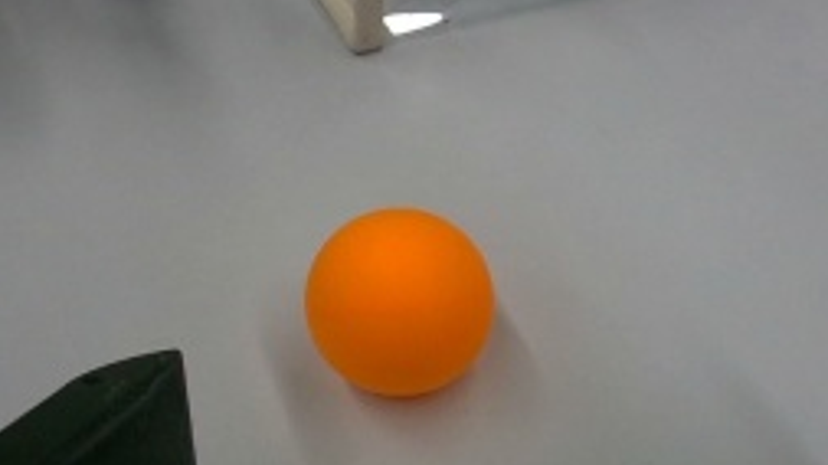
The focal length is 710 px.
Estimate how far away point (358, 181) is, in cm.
19.6
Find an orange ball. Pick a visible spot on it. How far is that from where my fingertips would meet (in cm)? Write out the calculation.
Where the fingertips would meet: at (532, 374), depth ≈ 11.2 cm
Orange ball: at (397, 293), depth ≈ 13.8 cm
Ahead = object depth − fingertip depth = 13.8 − 11.2 = 2.6 cm
Right of the fingertips ≈ -2.4 cm
Down from the fingertips ≈ -1.4 cm
Distance = √(ahead² + right² + down²) = √(2.6² + (-2.4)² + (-1.4)²) = 3.8 cm
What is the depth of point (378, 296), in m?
0.138
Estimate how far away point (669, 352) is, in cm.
17.2
